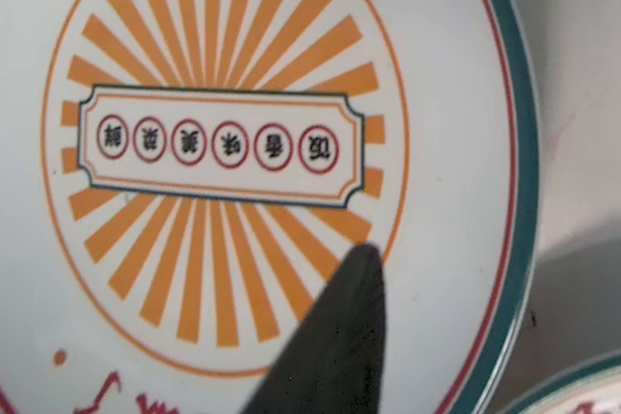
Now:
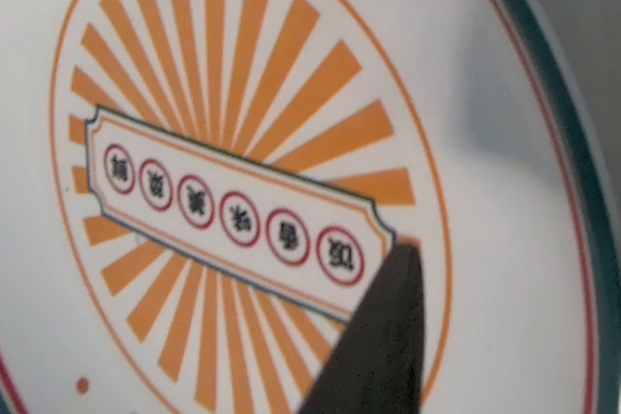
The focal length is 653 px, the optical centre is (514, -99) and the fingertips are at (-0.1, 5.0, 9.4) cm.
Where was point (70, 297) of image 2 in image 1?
[52, 276]
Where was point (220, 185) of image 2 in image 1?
[213, 120]
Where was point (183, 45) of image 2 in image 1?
[184, 12]
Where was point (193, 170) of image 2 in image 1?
[188, 114]
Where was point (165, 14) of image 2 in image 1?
out of view
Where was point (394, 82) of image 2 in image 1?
out of view
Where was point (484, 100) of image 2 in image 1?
out of view
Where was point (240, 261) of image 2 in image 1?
[228, 183]
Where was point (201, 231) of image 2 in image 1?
[192, 167]
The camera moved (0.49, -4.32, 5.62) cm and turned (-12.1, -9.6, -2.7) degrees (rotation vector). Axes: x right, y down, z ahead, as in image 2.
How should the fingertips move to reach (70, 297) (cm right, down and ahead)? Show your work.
Match in image 1: (52, 276)
Lens distortion: small
With the camera's turn undone = (52, 276) rotated by (12.1, 9.6, 2.7) degrees = (218, 70)
Disparity in y = 70 - 297 = -227 px
Pixels from centre = 70 - (-99) = 169 px
Depth = (focal length * move down - pixels from centre * move ahead) / disparity = (653 * (-4.32) - 169 * 5.62) / (-227) = (-2820.96 - 949.78) / (-227) = -3770.74 / (-227) = 16.6 cm
Right of the camera: about -11.4 cm
Down from the camera: about 9.4 cm
From the fingertips = (right, down, depth) - fingertips = (-11.4, 9.4, 16.6) - (-0.1, 5.0, 9.4) = (-11.3, 4.4, 7.2) cm
Between the fingers? no
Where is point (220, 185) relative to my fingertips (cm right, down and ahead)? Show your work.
Match in image 1: (213, 120)
Lens distortion: small
With the camera's turn undone = (213, 120) rotated by (12.1, 9.6, 2.7) degrees = (341, -44)
Disparity in y = -44 - 185 = -229 px
Pixels from centre = -44 - (-99) = 55 px
Depth = (focal length * move down - pixels from centre * move ahead) / disparity = (653 * (-4.32) - 55 * 5.62) / (-229) = (-2820.96 - 309.1) / (-229) = -3130.06 / (-229) = 13.7 cm
Right of the camera: about -6.2 cm
Down from the camera: about 5.6 cm
From the fingertips = (right, down, depth) - fingertips = (-6.2, 5.6, 13.7) - (-0.1, 5.0, 9.4) = (-6.1, 0.6, 4.3) cm
Between the fingers? no
